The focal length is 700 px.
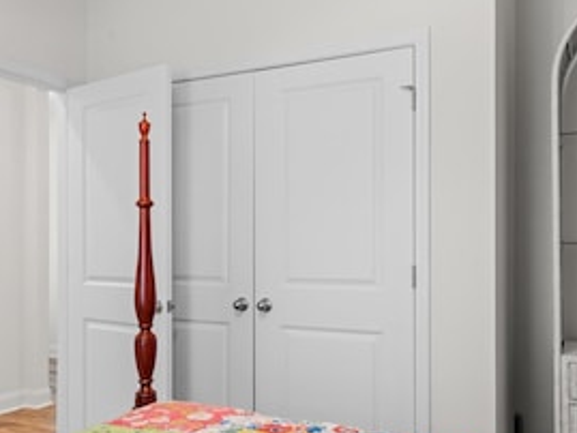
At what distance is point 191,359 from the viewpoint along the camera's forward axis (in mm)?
3482

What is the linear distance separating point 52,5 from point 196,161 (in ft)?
3.64

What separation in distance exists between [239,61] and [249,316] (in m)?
1.23

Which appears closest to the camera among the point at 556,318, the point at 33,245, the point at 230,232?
the point at 556,318

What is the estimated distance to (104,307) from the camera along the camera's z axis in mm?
3496

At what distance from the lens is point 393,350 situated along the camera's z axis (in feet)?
9.90

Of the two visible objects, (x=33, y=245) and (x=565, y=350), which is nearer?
(x=565, y=350)

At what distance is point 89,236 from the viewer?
3575 millimetres

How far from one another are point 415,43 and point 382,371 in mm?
1404

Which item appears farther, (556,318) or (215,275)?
(215,275)

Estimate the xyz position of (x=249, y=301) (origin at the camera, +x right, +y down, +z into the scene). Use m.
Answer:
(-0.19, 0.41, 3.34)

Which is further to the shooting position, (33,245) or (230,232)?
(33,245)

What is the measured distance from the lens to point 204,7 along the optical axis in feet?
11.4

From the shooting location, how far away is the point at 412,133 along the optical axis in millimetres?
2995

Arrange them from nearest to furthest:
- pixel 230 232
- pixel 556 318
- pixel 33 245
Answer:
1. pixel 556 318
2. pixel 230 232
3. pixel 33 245

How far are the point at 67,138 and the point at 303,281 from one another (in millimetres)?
1513

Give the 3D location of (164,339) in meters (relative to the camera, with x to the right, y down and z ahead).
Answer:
(-0.58, 0.57, 3.18)

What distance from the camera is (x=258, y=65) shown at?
331 centimetres

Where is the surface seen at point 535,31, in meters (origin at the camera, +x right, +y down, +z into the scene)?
(1.17, -0.89, 3.44)

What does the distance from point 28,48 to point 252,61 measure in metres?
1.11

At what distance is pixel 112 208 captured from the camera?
3480 mm

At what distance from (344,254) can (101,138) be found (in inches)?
54.6

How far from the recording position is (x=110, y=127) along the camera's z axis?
3.48 metres
